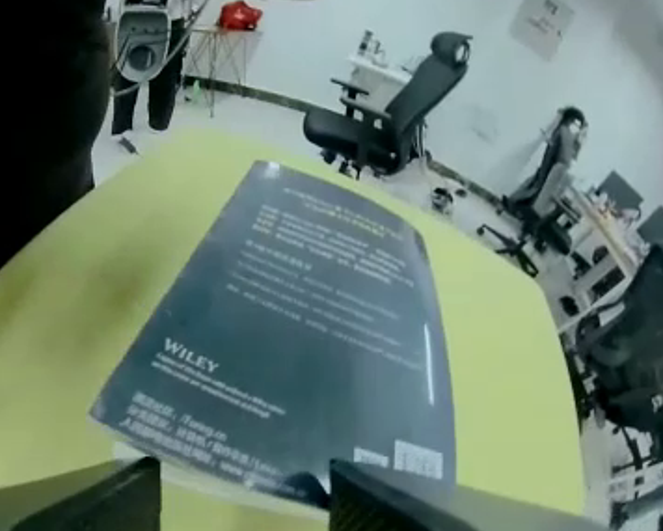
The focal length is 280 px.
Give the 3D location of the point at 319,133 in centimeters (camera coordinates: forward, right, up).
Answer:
(143.2, -3.6, 66.4)

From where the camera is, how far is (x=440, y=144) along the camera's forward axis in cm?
309.8

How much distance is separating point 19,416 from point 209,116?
2.86 meters

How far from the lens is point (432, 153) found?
3181 millimetres

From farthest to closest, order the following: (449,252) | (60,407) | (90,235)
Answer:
(449,252) > (90,235) > (60,407)

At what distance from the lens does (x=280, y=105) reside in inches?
122.01

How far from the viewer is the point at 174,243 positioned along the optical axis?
0.25 m

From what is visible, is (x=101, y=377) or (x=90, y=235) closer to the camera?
(x=101, y=377)

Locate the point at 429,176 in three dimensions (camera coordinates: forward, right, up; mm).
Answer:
(3043, 1020, 923)

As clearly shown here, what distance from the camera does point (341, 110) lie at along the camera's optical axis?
122.71 inches

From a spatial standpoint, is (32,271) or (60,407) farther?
(32,271)

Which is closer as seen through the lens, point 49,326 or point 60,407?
point 60,407

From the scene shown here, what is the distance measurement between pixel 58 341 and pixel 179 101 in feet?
10.26

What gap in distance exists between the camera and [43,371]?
0.12 metres

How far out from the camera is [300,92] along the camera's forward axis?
300.8 centimetres

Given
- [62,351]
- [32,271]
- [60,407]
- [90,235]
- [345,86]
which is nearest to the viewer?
[60,407]

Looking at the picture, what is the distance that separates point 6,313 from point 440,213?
2.64 m

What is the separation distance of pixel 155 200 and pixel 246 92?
3.40 metres

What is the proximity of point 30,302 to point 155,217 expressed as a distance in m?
0.15

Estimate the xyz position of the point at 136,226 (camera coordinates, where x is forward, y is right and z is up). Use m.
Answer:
(0.243, -0.191, 0.049)

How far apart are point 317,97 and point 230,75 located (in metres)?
1.00

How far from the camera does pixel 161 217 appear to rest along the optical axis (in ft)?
0.86

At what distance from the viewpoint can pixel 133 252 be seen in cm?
22.0
